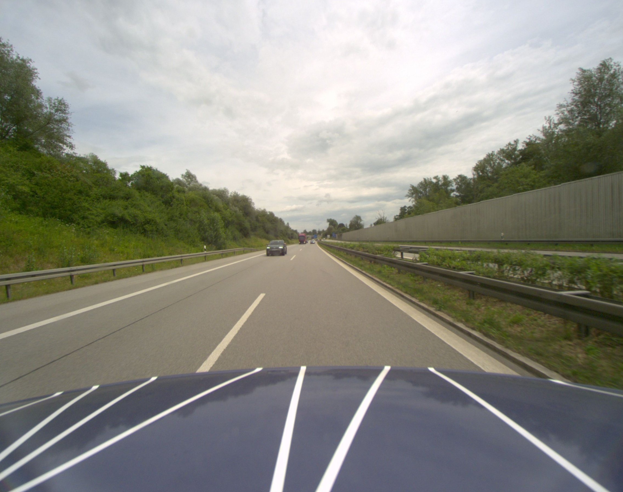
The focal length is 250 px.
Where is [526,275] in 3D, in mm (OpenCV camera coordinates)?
(3885, 529, 4662)

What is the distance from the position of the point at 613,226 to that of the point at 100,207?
35315 millimetres

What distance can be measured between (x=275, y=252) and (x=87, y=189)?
15779mm

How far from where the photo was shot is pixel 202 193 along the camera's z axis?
42.7 metres

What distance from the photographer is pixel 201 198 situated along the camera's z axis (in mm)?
40730

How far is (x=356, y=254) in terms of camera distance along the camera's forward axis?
15143 millimetres

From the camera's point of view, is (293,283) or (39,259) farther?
(39,259)

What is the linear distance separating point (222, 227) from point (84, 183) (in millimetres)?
16219

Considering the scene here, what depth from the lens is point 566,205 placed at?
18147mm

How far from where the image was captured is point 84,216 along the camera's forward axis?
17355 millimetres

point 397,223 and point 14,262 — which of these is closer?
point 14,262

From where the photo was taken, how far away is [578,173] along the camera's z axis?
19.6 m

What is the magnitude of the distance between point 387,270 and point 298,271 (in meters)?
4.52

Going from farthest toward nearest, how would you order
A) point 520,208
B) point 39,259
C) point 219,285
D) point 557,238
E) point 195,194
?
1. point 195,194
2. point 520,208
3. point 557,238
4. point 39,259
5. point 219,285

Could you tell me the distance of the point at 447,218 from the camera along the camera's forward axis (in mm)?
32716

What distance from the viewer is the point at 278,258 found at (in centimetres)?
2283

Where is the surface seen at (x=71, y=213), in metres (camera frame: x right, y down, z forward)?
(-17.26, -2.34, 17.16)

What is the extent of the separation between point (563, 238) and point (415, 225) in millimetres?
23898

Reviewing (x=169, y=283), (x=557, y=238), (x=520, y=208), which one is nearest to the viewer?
(x=169, y=283)

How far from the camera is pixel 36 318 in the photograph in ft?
18.5

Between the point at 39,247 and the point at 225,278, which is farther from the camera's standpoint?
the point at 39,247

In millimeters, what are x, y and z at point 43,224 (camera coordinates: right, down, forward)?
(-17089, -1380, 15209)

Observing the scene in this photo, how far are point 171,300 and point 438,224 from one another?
116 feet
